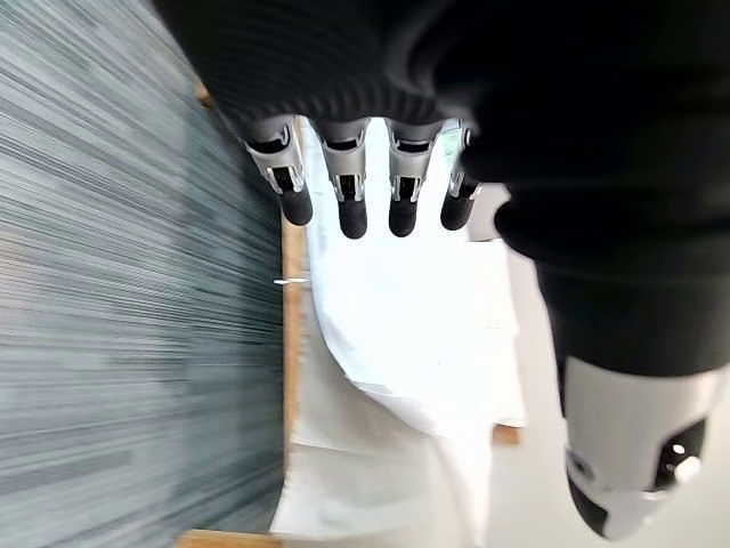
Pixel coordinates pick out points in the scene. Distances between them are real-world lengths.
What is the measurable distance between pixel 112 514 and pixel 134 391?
187 mm

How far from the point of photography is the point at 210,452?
75.1 cm

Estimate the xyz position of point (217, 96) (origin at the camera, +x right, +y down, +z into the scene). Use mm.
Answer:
(-32, -41, 75)

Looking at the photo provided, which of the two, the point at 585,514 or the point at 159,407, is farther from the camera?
the point at 159,407

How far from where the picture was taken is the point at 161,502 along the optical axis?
0.638 m

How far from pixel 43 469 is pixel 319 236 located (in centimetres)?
49.0

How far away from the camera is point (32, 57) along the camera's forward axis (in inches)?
18.00

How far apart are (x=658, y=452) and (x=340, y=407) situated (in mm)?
577

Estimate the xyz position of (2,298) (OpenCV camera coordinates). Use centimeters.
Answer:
(-45.3, 0.5, 43.4)

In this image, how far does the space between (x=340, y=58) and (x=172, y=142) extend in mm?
760

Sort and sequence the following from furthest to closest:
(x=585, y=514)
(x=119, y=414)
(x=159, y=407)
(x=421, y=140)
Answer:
(x=159, y=407) > (x=119, y=414) > (x=421, y=140) > (x=585, y=514)

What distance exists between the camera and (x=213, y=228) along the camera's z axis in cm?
77.1

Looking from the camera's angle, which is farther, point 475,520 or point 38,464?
point 475,520

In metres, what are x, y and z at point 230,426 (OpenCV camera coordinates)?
(-0.321, 0.298, 0.809)

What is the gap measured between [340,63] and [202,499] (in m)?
0.875

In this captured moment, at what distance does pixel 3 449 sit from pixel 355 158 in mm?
586

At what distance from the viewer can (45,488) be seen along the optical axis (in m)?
0.472

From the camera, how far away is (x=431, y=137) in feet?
0.407

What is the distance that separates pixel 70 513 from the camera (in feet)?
1.641

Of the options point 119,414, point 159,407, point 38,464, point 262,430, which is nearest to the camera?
point 38,464

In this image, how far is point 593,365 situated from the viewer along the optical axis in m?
0.066

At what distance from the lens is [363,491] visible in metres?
0.585

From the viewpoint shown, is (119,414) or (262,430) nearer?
(119,414)
